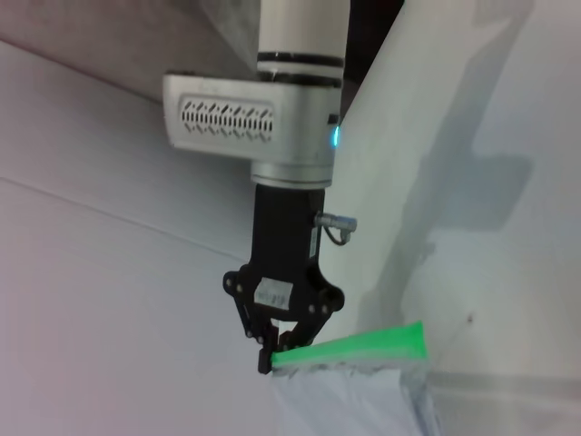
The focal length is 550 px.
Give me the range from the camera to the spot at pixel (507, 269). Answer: approximately 11.2 in
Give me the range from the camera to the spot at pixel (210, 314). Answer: approximately 28.3 in
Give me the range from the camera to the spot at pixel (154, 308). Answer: approximately 27.1 in
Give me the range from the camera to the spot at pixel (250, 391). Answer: approximately 25.7 in
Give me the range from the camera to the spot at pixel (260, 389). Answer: approximately 26.1 in
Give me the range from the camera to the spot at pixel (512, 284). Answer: approximately 10.9 in
